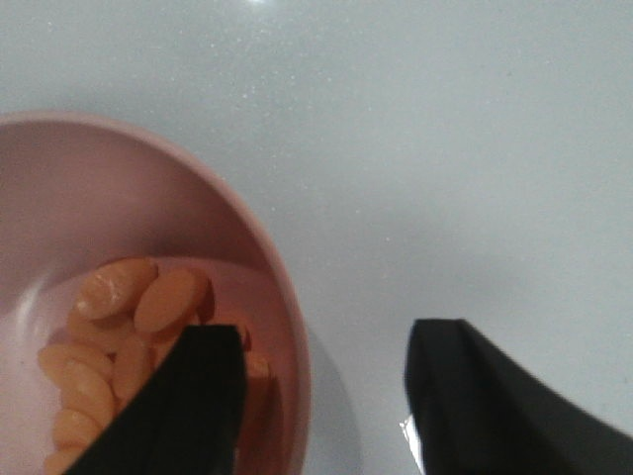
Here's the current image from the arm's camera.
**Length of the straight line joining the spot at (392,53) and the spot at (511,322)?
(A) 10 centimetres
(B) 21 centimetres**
A

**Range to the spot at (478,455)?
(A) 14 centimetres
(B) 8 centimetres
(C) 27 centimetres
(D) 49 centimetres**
B

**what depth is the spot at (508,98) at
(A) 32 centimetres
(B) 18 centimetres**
B

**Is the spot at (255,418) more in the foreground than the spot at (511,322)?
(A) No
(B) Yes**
B

